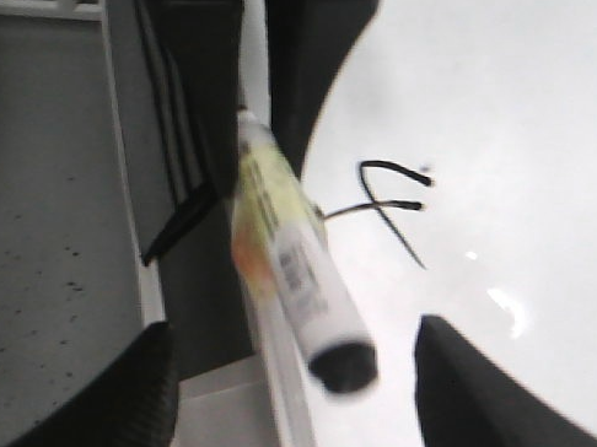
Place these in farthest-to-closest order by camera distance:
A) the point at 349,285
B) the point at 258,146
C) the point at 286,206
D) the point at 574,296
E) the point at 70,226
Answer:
1. the point at 70,226
2. the point at 349,285
3. the point at 574,296
4. the point at 258,146
5. the point at 286,206

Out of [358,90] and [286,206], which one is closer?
[286,206]

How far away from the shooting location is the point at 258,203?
16.1 centimetres

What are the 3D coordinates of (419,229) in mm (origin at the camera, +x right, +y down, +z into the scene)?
(61, 3, 303)

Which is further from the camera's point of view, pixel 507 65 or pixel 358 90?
pixel 358 90

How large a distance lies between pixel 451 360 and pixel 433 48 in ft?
0.812

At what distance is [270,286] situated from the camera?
0.160 m

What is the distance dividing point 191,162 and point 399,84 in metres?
0.248

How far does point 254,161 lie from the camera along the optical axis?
0.176 meters

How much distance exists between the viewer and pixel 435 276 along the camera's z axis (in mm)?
297

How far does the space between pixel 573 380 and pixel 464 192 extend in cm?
9.6

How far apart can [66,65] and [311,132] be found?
1.134 meters

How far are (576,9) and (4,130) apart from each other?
3.501ft

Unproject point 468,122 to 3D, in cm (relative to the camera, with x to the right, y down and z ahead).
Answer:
(8.5, -5.1, 29.8)

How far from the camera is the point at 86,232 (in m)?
1.108

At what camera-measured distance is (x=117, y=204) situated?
114.2 centimetres

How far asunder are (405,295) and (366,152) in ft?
0.255

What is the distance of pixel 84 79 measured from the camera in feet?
3.894

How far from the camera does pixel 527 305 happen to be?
27.7 cm

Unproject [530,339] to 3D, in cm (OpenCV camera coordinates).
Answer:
(10.5, 5.2, 27.5)

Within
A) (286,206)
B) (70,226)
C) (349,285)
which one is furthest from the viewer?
(70,226)

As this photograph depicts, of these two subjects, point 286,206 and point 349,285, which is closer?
point 286,206

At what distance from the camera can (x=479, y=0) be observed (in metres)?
0.301
